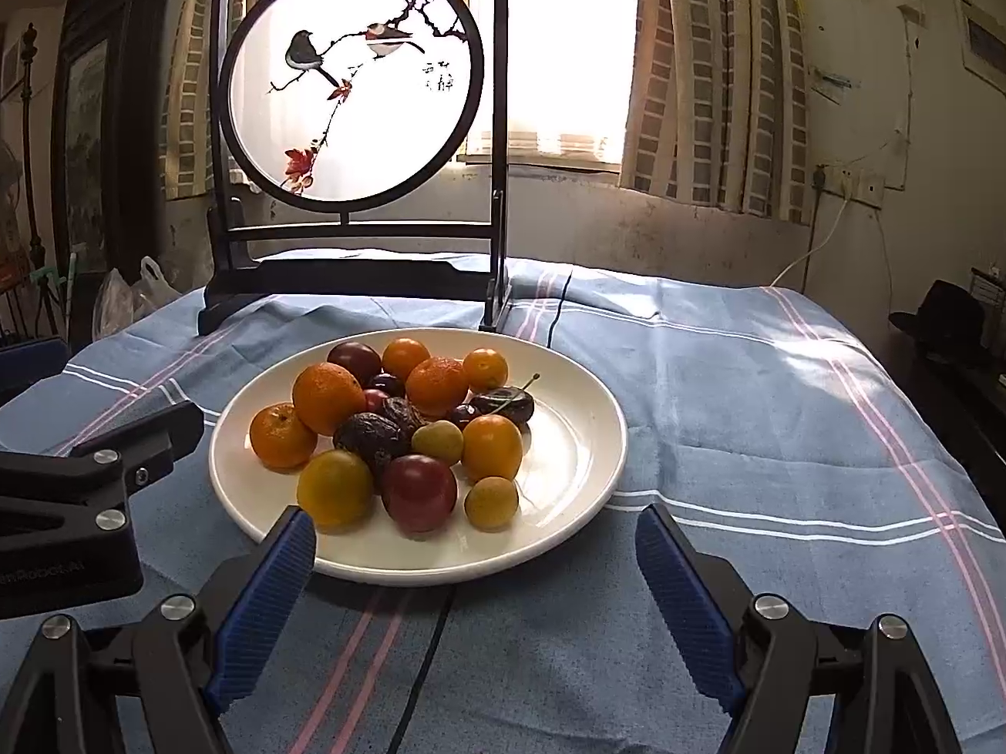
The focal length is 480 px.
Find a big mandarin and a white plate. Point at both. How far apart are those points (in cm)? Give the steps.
Big mandarin: pixel (326, 393), depth ≈ 26.6 cm
White plate: pixel (579, 438), depth ≈ 30.0 cm
Offset in the image plane ≈ 15.6 cm
Depth offset = 30.0 - 26.6 = 3.4 cm
Total distance = √(offset in the image plane² + depth offset²) = √(15.6² + 3.4²) = 16.0 cm
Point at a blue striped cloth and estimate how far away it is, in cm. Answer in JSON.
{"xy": [561, 730], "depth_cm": 14.4}
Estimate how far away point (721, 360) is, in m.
0.429
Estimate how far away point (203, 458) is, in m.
0.284
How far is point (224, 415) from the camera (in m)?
0.274
